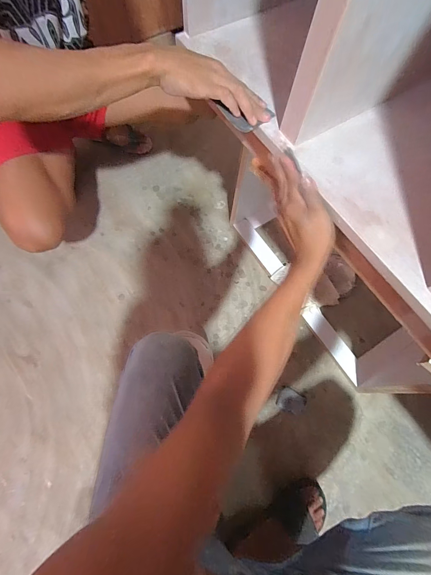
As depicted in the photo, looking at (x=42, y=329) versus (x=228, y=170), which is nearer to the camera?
(x=42, y=329)

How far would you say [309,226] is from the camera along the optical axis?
38.1 cm

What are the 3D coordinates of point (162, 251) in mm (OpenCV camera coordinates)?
(-169, -114, 898)

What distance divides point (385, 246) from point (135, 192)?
2.687ft

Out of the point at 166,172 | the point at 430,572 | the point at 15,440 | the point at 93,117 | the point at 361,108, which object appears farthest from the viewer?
the point at 166,172

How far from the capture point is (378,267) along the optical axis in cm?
37.1

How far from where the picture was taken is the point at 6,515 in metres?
0.659

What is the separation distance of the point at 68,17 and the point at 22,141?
0.272m

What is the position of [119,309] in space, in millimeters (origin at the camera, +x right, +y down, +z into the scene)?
(-278, 62, 818)

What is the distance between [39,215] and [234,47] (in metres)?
0.485

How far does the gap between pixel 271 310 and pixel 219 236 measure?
1.924 feet

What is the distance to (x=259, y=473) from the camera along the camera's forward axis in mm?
697

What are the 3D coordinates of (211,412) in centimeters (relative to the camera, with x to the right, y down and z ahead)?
(-0.5, 13.7, 31.8)

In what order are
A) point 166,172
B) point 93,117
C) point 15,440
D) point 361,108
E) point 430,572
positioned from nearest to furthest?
point 430,572 < point 361,108 < point 15,440 < point 93,117 < point 166,172

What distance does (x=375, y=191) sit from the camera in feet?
1.292

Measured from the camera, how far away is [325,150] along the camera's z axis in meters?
0.419

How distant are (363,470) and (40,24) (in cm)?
120.0

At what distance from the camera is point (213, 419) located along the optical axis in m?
0.314

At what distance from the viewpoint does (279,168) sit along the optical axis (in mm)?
419

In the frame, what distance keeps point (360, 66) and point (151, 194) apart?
735 millimetres

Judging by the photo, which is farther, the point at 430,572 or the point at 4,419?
the point at 4,419

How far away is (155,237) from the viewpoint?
914mm

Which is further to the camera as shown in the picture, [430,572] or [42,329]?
[42,329]
